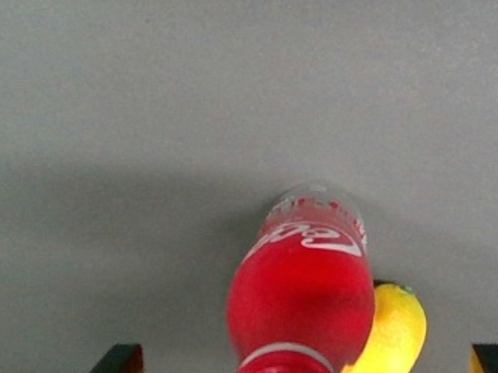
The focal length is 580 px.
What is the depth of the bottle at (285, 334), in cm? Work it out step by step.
Actual size ≈ 4.1 cm
Edge pixels: (228, 318), (358, 356)
Size in pixels = √((358 - 228)² + (356 - 318)²) = 135 px
Depth = focal length · actual size / size in pixels = 580 · 4.1 / 135 = 17.6 cm
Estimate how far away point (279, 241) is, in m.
0.193
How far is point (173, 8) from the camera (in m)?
0.286
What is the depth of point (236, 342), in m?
0.172
